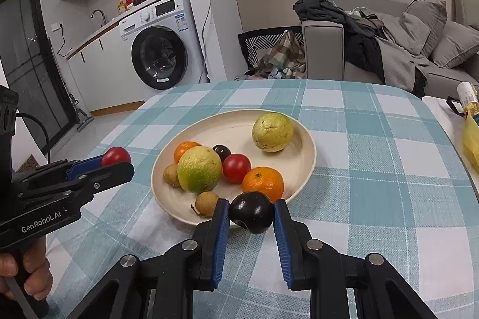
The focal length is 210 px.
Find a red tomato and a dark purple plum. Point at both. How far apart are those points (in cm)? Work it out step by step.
Red tomato: pixel (116, 156), depth ≈ 15.4 cm
Dark purple plum: pixel (251, 212), depth ≈ 11.5 cm
Offset in the image plane ≈ 12.3 cm
Depth offset = 15.4 - 11.5 = 3.9 cm
Straight-line distance = sqrt(offset in the image plane^2 + depth offset^2) = sqrt(12.3^2 + 3.9^2) = 12.9 cm
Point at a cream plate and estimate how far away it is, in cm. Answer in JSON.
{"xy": [214, 128], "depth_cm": 31.7}
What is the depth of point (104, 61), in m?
1.561
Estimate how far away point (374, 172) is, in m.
0.212
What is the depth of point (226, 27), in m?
1.519
